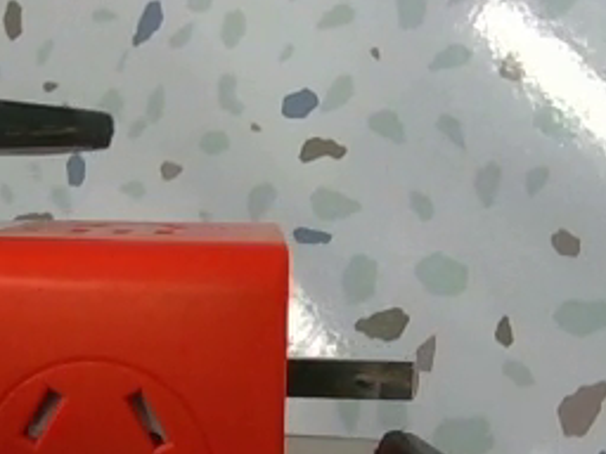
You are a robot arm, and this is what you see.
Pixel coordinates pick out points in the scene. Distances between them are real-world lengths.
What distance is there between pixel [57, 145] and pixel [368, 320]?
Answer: 22.4 cm.
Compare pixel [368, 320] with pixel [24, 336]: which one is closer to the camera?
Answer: Pixel [24, 336].
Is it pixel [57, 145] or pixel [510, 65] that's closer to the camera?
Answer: Pixel [57, 145].
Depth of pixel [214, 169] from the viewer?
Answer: 39.8 cm.
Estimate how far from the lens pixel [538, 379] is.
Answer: 32.8 cm.
